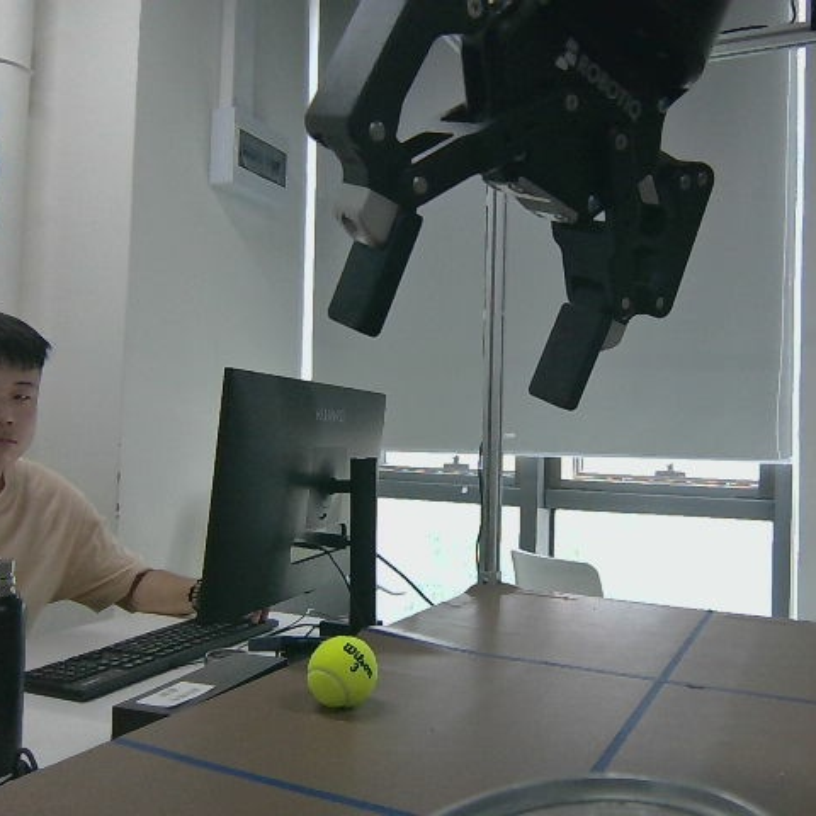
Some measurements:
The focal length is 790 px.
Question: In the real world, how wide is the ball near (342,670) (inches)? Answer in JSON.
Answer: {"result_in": 2.6}

